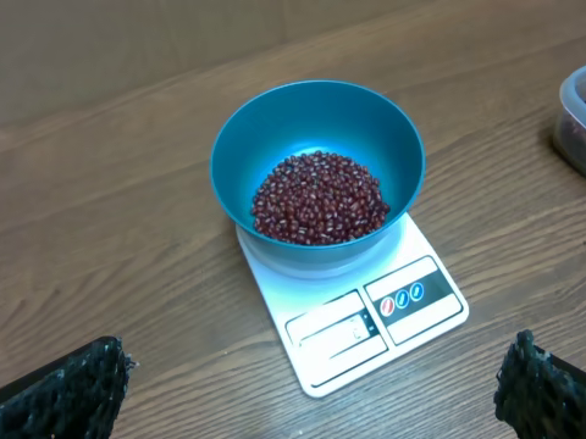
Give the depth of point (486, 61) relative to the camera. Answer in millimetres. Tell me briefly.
Point (486, 61) sits about 502mm away.
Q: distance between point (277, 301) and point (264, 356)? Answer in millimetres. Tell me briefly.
47mm
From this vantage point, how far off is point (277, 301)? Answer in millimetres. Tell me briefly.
Roughly 333mm.
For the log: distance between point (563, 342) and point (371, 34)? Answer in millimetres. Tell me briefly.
Around 448mm.
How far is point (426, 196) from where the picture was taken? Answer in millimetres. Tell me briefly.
Depth: 400mm.
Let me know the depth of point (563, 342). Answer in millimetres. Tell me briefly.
I'd say 313mm.
